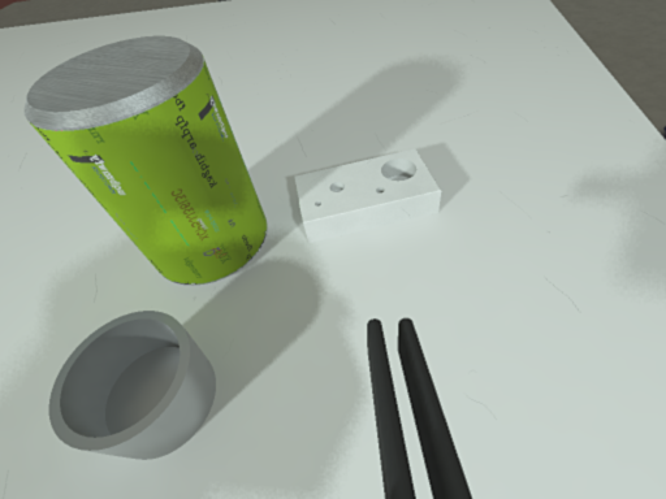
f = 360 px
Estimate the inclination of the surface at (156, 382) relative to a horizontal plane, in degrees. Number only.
0
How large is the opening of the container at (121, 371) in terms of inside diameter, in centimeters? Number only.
4.8
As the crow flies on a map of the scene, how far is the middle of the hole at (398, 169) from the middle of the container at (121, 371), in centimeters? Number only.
18.0
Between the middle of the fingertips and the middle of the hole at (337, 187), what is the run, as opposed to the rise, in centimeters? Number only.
13.5
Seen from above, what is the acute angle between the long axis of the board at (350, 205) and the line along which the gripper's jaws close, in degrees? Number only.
11
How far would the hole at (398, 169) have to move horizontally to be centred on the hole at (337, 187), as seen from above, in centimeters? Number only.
4.1
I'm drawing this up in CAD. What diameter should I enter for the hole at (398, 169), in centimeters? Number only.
2.2
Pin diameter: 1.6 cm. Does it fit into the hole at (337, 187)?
No
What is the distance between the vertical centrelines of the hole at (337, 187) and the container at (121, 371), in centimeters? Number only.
14.6
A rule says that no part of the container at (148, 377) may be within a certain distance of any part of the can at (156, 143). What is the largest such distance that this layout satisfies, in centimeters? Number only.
3.3
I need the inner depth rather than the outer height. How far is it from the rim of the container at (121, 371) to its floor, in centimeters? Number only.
2.6
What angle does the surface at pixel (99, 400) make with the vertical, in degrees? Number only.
5
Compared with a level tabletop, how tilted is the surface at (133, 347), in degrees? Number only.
86
